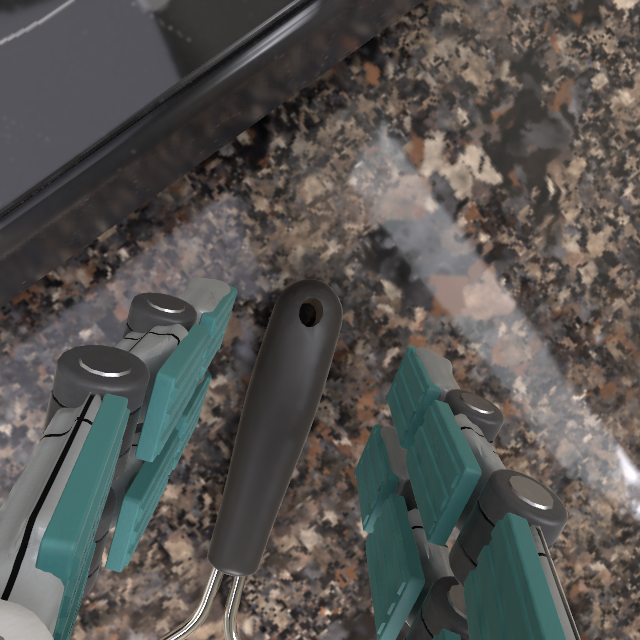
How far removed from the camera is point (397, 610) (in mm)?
114

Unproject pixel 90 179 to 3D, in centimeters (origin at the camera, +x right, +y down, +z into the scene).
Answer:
(-6.7, -4.1, 15.8)

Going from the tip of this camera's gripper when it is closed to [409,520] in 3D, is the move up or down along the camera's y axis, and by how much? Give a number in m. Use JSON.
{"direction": "down", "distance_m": 0.021}

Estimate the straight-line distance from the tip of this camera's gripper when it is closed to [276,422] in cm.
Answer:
5.3

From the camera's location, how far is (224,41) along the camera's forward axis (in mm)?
156

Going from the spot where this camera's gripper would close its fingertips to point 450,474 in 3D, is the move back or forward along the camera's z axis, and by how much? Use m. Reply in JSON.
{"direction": "back", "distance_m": 0.040}

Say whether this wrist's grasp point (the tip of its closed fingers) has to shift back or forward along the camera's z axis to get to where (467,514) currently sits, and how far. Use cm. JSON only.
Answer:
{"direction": "back", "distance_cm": 3.4}

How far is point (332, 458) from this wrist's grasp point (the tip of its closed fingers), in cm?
8.7

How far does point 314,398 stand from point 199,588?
0.095m

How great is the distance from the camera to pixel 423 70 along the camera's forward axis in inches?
8.99

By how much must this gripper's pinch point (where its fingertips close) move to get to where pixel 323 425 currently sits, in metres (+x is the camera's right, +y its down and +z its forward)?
(0.008, 0.018, 0.079)

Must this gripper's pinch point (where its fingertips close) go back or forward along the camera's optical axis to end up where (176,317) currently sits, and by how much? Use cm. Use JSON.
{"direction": "back", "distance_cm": 2.7}

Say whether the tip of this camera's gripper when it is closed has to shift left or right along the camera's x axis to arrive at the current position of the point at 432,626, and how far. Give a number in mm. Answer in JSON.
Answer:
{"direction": "right", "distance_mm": 28}

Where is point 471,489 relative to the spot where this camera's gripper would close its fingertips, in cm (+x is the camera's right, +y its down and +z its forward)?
(3.6, 0.6, -4.2)

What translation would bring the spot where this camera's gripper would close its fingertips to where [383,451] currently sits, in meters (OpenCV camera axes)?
(0.025, 0.011, 0.008)

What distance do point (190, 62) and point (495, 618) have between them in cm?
15.3

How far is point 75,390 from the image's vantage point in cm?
8.5

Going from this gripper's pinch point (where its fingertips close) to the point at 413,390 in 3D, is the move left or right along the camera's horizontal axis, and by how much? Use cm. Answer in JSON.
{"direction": "right", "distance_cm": 3.1}

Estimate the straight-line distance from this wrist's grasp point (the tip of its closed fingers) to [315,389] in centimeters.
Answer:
5.6
